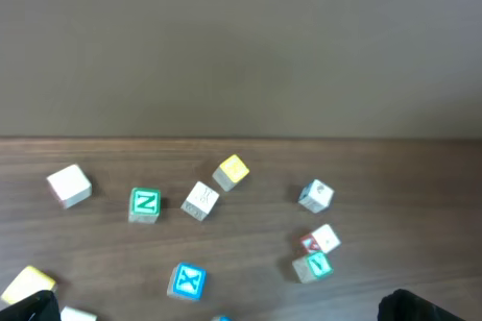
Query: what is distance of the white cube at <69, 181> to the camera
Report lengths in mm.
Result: In camera coordinates, the white cube at <69, 181> has a depth of 348 millimeters.
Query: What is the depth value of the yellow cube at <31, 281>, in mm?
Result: The yellow cube at <31, 281> sits 301 millimeters from the camera.
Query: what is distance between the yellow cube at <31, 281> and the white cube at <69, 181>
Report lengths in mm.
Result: Between the yellow cube at <31, 281> and the white cube at <69, 181>, the distance is 103 millimeters.
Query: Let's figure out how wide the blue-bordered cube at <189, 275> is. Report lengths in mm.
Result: To grasp the blue-bordered cube at <189, 275>, the gripper must open about 34 millimeters.
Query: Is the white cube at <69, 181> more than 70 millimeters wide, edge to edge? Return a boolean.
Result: false
